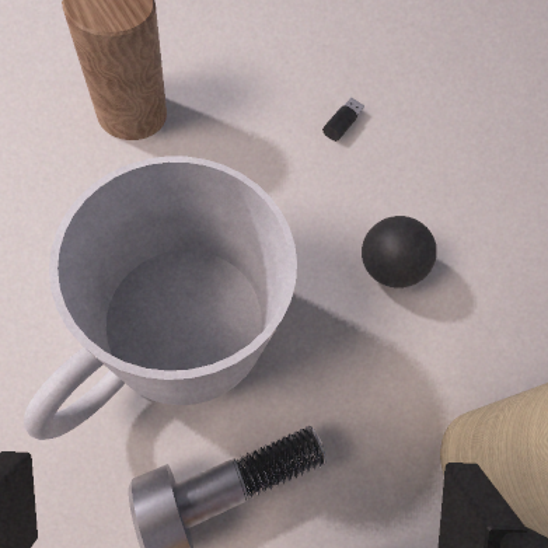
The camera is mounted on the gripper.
[request] How far to the left or right of where the gripper is pointing is the ball seen at x=398, y=251? A rough figure will do. Write numbers in words.
[reply] right by eight centimetres
[request] by how far is the cylinder seen at x=118, y=52 above or below the gripper axis in the wrist cam image
A rough figure will do. Write numbers in words.
[reply] up by sixteen centimetres
[request] I want to know how far the mug seen at x=164, y=286 is from the camera. A rough figure will do. Write numbers in words.
[reply] twenty-five centimetres
[request] Estimate the sideways and vertical offset of the mug seen at x=164, y=286 from the gripper's line of sight. A rough figure will do. Write numbers in words.
[reply] left by five centimetres and up by three centimetres
[request] Please say distance from gripper finger tip until the plug seen at x=342, y=119. A rough figure will do. Write numbers in words.
[reply] twenty-six centimetres
